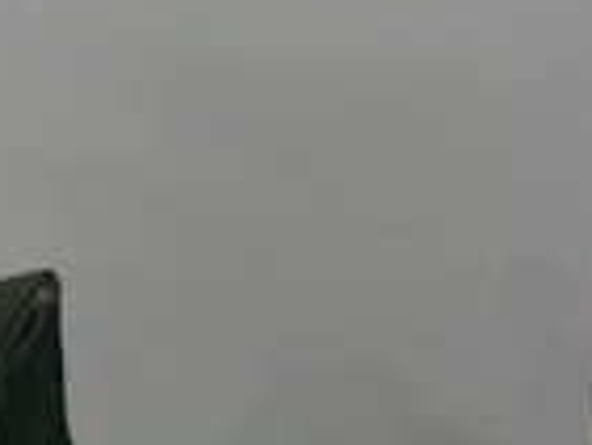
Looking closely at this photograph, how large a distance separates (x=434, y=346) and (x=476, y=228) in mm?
23

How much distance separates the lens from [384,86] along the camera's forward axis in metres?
0.166

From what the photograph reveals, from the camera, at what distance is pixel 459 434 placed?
130mm

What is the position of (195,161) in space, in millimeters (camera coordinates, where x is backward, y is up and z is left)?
(-158, 10, 17)

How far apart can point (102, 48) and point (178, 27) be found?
0.58 inches

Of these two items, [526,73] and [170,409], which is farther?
[526,73]

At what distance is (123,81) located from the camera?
16.8 centimetres

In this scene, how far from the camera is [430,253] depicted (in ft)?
0.482

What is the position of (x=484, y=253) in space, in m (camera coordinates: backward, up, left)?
(-0.147, -0.005, -0.030)

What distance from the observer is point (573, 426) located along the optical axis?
0.430ft

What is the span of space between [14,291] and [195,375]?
0.049m

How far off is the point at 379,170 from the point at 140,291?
0.045 metres

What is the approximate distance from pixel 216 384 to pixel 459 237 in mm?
46

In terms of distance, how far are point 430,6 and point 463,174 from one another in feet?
0.128

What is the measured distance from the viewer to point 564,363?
0.136 metres

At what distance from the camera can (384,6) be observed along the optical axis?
6.96 inches

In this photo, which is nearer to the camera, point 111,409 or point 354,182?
point 111,409

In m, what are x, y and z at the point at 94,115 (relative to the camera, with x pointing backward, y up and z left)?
(-0.163, 0.019, 0.036)

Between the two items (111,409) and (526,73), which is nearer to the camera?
(111,409)

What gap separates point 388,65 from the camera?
169 millimetres

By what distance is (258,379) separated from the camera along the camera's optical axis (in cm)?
13.5
